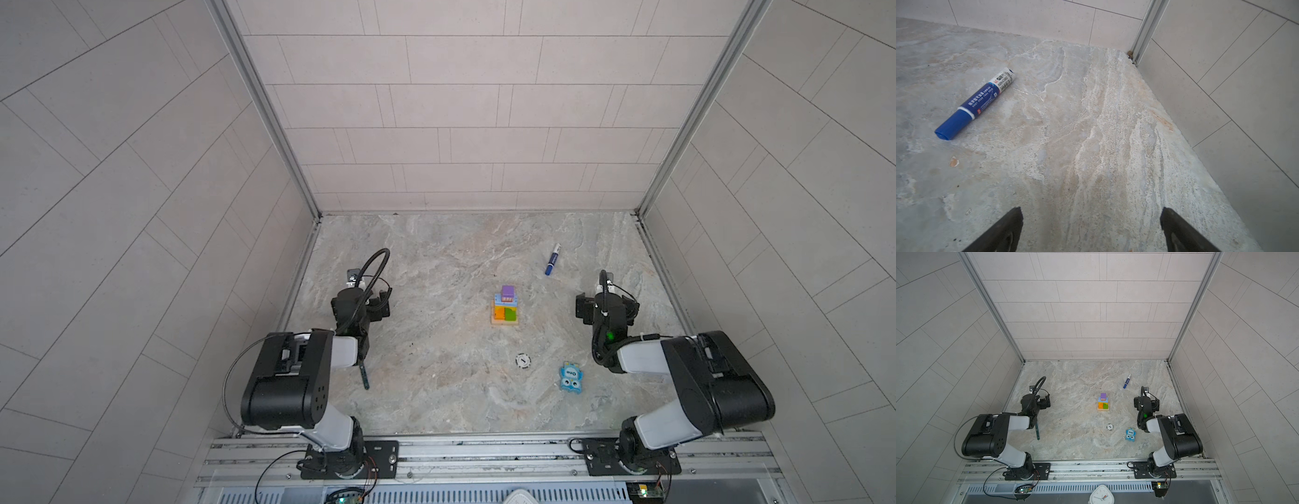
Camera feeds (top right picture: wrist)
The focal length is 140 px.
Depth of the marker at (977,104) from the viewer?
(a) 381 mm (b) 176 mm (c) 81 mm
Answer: (b)
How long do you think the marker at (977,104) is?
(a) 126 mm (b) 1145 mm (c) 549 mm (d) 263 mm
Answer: (a)
